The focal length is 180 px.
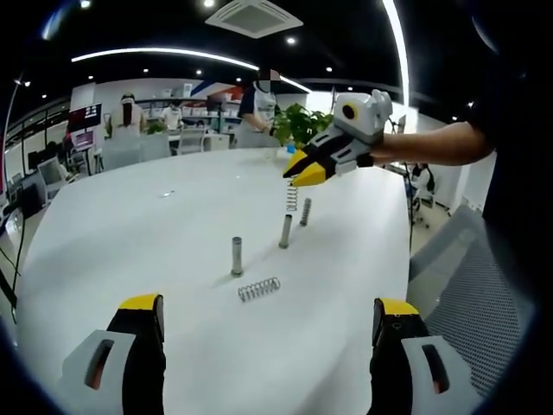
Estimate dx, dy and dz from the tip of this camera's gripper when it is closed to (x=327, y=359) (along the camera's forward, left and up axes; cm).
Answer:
(1.8, -4.8, -8.6)

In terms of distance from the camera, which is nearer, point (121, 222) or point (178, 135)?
point (121, 222)

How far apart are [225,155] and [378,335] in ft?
3.664

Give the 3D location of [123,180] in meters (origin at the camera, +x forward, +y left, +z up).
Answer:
(0.531, 0.600, 0.132)

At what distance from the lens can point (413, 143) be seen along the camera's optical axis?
245 millimetres

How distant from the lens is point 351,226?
15.63 inches

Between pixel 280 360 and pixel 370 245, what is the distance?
0.917 ft

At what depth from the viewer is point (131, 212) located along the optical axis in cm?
33.5

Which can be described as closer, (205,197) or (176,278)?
(176,278)

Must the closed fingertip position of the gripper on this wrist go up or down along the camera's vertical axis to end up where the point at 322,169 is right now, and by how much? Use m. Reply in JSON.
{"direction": "up", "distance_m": 0.118}

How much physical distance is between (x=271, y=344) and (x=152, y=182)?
60.4 cm

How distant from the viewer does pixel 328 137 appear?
26.2cm

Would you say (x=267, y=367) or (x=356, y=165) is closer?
(x=267, y=367)

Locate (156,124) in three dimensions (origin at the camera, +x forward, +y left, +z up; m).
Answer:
(2.530, 2.142, 1.612)

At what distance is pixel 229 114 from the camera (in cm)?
442.2

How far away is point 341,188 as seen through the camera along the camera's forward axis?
2.180ft

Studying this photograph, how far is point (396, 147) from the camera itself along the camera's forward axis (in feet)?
0.823

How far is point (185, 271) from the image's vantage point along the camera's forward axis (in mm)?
221

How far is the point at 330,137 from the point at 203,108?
5.249m

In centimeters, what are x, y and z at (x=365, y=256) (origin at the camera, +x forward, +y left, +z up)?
(29.5, -16.5, -7.7)

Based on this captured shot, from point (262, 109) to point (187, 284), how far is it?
1.457 m

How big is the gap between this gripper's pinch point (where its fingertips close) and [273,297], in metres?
0.101

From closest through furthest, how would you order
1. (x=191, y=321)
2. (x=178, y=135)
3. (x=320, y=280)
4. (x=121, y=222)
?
(x=191, y=321) → (x=320, y=280) → (x=121, y=222) → (x=178, y=135)

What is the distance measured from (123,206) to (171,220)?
184 mm

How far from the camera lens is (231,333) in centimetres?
15.5

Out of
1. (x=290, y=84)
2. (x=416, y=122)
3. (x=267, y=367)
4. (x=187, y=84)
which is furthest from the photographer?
(x=290, y=84)

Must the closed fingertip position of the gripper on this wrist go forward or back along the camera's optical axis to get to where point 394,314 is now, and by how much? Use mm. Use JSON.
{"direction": "back", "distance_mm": 42}
